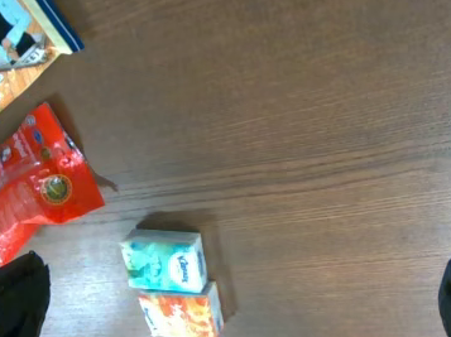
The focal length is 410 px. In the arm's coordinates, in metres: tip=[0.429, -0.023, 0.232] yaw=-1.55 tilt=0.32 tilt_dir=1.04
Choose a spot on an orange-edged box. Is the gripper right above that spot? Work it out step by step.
Orange-edged box: at (183, 316)
Spot straight below the gripper: (328, 95)
Error right in the image ≈ -0.119 m
Error up in the image ≈ -0.213 m
Image right, in the arm's axes = (cos(yaw), sin(yaw)) = (cos(-1.55), sin(-1.55)) = (0.021, -1.000)
Image up, in the arm's axes = (-sin(yaw), cos(yaw)) = (1.000, 0.021)
Move = error right × image right + error up × image up = -0.119 × (0.021, -1.000) + (-0.213) × (1.000, 0.021) = (-0.215, 0.115) m
Goal = tip + move = (0.429, -0.023) + (-0.215, 0.115) = (0.214, 0.092) m
Distance to move = √((-0.215)² + 0.115²) = 0.244 m
Lined up (within 0.02 m)? 0.244 ≥ 0.02, so no
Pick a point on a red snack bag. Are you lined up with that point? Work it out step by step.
Red snack bag: at (32, 187)
Spot straight below the gripper: (328, 95)
Error right in the image ≈ -0.267 m
Error up in the image ≈ -0.097 m
Image right, in the arm's axes = (cos(yaw), sin(yaw)) = (cos(-1.55), sin(-1.55)) = (0.021, -1.000)
Image up, in the arm's axes = (-sin(yaw), cos(yaw)) = (1.000, 0.021)
Move = error right × image right + error up × image up = -0.267 × (0.021, -1.000) + (-0.097) × (1.000, 0.021) = (-0.103, 0.265) m
Goal = tip + move = (0.429, -0.023) + (-0.103, 0.265) = (0.326, 0.242) m
Distance to move = √((-0.103)² + 0.265²) = 0.284 m
Lined up (within 0.02 m)? 0.284 ≥ 0.02, so no
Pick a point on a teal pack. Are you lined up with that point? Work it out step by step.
Teal pack: at (163, 254)
Spot straight below the gripper: (328, 95)
Error right in the image ≈ -0.135 m
Error up in the image ≈ -0.148 m
Image right, in the arm's axes = (cos(yaw), sin(yaw)) = (cos(-1.55), sin(-1.55)) = (0.021, -1.000)
Image up, in the arm's axes = (-sin(yaw), cos(yaw)) = (1.000, 0.021)
Move = error right × image right + error up × image up = -0.135 × (0.021, -1.000) + (-0.148) × (1.000, 0.021) = (-0.151, 0.132) m
Goal = tip + move = (0.429, -0.023) + (-0.151, 0.132) = (0.278, 0.109) m
Distance to move = √((-0.151)² + 0.132²) = 0.201 m
Lined up (within 0.02 m)? 0.201 ≥ 0.02, so no
